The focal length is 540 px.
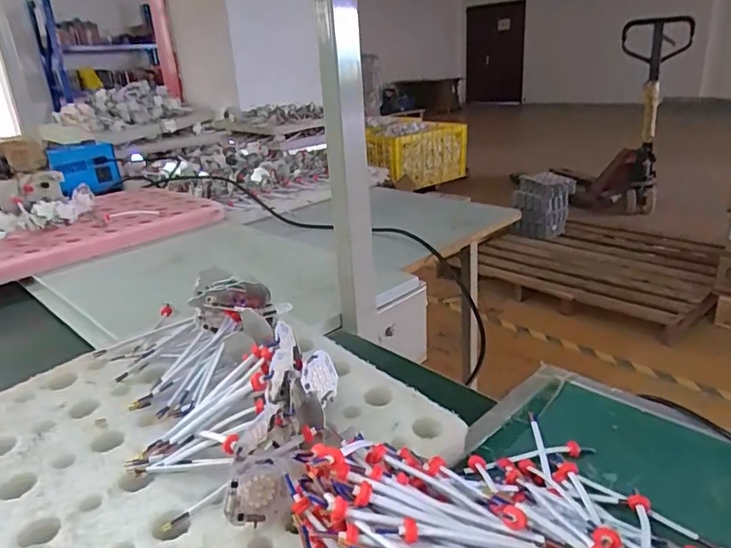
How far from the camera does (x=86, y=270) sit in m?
0.99

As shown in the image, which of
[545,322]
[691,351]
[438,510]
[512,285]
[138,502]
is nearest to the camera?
[438,510]

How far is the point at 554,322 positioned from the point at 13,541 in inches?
83.49

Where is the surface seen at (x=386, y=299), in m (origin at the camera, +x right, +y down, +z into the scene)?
(0.031, 0.037, 0.777)

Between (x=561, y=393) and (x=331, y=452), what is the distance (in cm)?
34.9

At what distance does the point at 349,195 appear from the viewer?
65.6 cm

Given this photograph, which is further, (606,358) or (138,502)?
(606,358)

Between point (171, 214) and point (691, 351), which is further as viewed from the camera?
point (691, 351)

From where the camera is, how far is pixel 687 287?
2239mm

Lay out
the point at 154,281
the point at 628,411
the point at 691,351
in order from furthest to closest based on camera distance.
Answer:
the point at 691,351 > the point at 154,281 > the point at 628,411

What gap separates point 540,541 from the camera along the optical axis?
0.994ft

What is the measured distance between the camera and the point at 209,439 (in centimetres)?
43.5

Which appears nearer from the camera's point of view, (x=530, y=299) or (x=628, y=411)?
(x=628, y=411)

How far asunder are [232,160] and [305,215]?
53.0cm

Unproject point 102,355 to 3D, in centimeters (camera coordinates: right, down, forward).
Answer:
(-27.7, 8.6, 56.6)

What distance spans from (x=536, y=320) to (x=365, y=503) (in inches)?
82.02

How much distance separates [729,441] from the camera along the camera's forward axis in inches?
19.13

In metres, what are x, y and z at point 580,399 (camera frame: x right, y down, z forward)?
(0.223, 0.131, 0.555)

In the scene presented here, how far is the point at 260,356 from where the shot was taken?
17.41 inches

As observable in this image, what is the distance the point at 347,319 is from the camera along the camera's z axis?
0.70 m

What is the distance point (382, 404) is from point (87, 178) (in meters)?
1.30

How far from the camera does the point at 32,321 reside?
0.86 metres

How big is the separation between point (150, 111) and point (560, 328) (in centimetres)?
181.6
